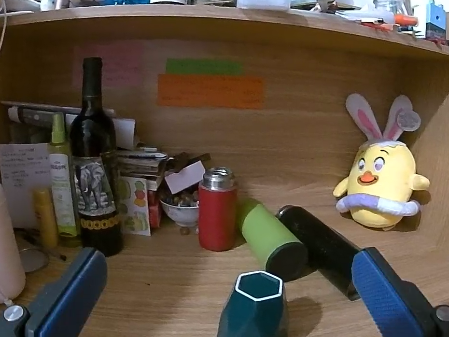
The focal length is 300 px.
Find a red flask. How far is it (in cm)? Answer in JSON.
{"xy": [217, 208], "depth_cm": 44.1}
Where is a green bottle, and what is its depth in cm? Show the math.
Pixel: (272, 242)
Edges: (255, 257), (285, 226)
Apparent size = √((285 − 255)² + (257 − 226)²) = 43 px
Actual size ≈ 6.1 cm
Distance = focal length × actual size ÷ apparent size = 300 × 6.1 ÷ 43 = 42.6 cm
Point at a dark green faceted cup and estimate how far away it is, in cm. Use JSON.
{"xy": [253, 323], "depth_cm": 23.3}
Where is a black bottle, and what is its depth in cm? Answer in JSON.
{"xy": [321, 247], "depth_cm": 38.9}
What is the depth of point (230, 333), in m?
0.246
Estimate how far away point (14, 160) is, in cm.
38.0
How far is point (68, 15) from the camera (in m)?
0.294
